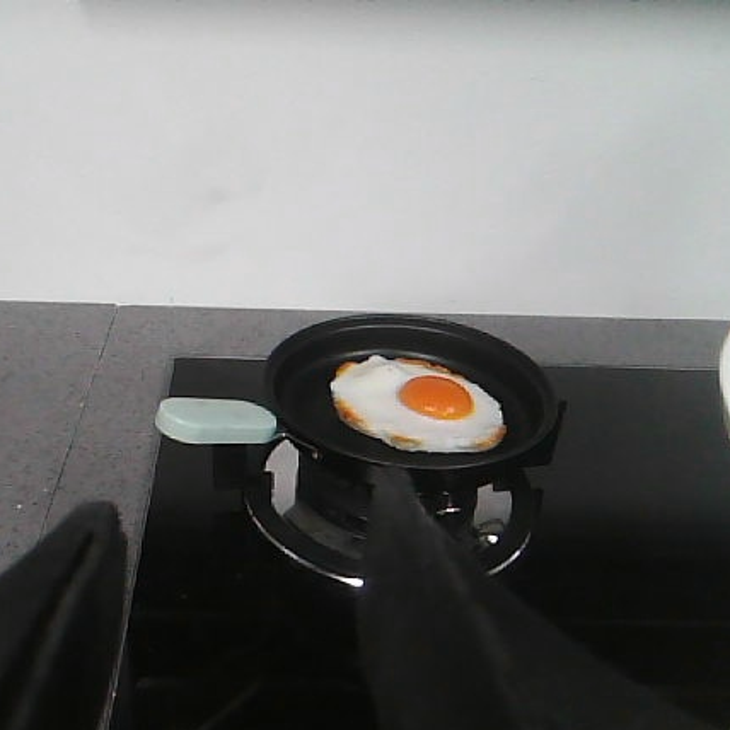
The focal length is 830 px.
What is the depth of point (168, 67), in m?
0.65
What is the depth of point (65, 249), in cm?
73.2
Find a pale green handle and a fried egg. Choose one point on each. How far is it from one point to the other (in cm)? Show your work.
Pale green handle: at (183, 418), depth ≈ 39.2 cm
Fried egg: at (415, 405), depth ≈ 47.8 cm
Gap in the image plane ≈ 12.5 cm
Depth gap = 47.8 - 39.2 = 8.6 cm
Straight-line distance = sqrt(gap in the image plane^2 + depth gap^2) = sqrt(12.5^2 + 8.6^2) = 15.2 cm
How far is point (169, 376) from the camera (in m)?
0.65
